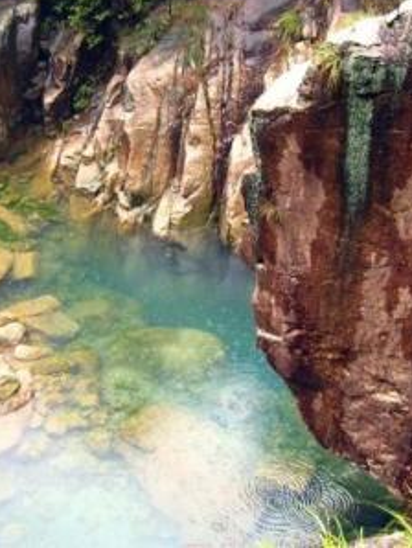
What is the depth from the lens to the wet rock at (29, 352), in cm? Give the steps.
Edges: (13, 350), (49, 353)
Real size across the view ~ 39.0 cm
Size in pixels = sqrt((49 - 13)**2 + (353 - 350)**2) = 36 px
Focal length ~ 670 px
Distance = focal length * real size / size in pixels = 670 * 39.0 / 36 = 725.8 cm
